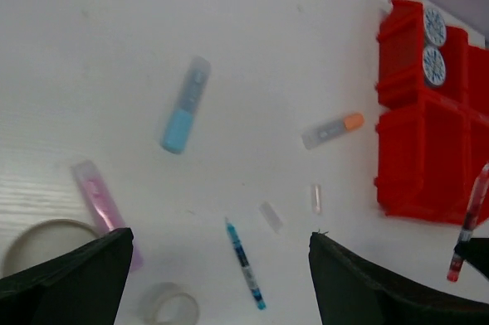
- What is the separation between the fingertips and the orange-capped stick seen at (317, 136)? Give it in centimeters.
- roughly 34.6 cm
